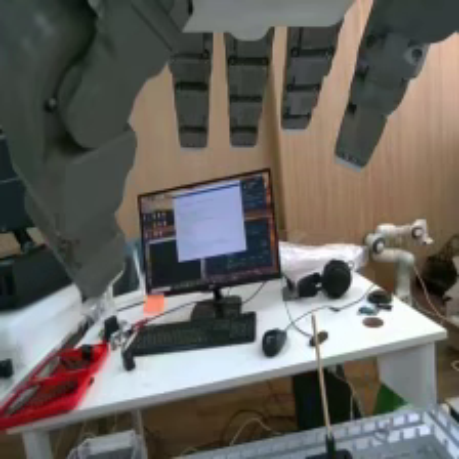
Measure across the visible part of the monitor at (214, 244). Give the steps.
Physical span ≈ 53.9 cm
Edges: (143, 253), (277, 238)
Span in pixels = √((277 - 143)² + (253 - 238)²) = 135 px
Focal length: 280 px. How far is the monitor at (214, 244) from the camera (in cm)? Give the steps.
Depth = focal length · physical span / span in pixels = 280 · 53.9 / 135 = 111.8 cm
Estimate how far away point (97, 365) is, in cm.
87.4
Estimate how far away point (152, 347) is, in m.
0.935
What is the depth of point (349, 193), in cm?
257.4
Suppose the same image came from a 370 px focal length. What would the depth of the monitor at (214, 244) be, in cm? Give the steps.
Depth = focal length · physical span / span in pixels = 370 · 53.9 / 135 = 147.7 cm
